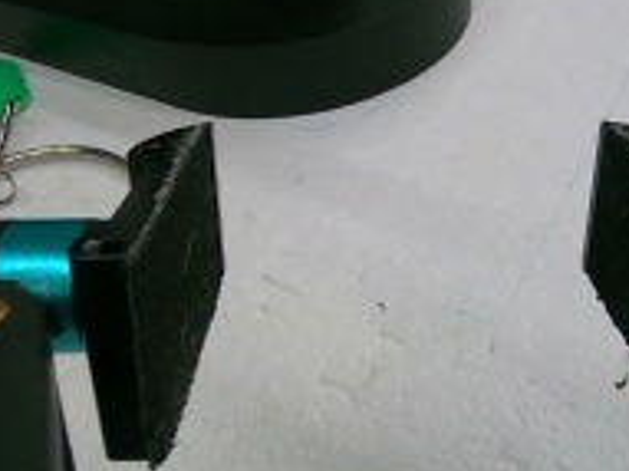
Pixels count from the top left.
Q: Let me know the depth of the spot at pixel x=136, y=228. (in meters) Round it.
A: 0.08 meters.
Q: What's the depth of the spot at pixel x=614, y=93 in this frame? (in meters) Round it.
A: 0.24 meters.
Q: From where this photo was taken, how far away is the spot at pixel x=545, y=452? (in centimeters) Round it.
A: 15 centimeters.
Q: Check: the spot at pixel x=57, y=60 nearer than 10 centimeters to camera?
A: No.
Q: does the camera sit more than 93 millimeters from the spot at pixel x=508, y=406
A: Yes.
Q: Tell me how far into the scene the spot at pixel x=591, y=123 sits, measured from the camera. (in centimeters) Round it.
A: 23 centimeters.
